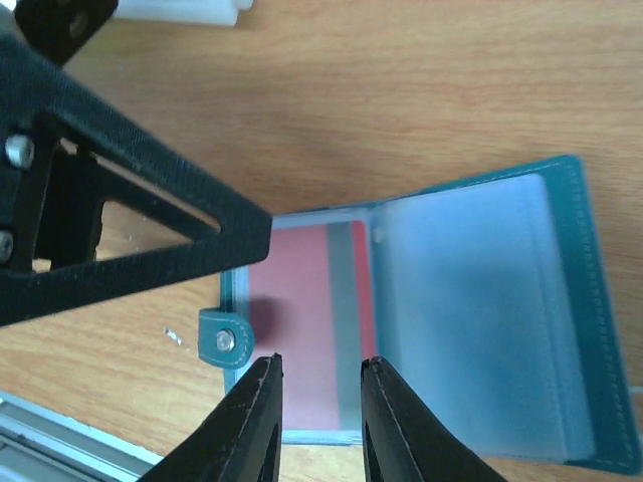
Prompt: Let me know the depth of pixel (x=607, y=186). Measure in cm.
Response: 15.5 cm

Prompt: which is deeper pixel (x=541, y=327) or pixel (x=325, y=24)
Response: pixel (x=325, y=24)

Prompt: Give me the depth of pixel (x=139, y=386). Measure in cm.
Response: 19.9 cm

Prompt: Is pixel (x=547, y=336) more than 6 cm from where the picture was taken?
Response: yep

Prompt: Which would the camera see as farther away: pixel (x=125, y=36) or pixel (x=384, y=68)?
Response: pixel (x=125, y=36)

Prompt: If you measured straight from pixel (x=607, y=186) to pixel (x=547, y=336) with a ruler, what would you get in cm?
Response: 6.9 cm

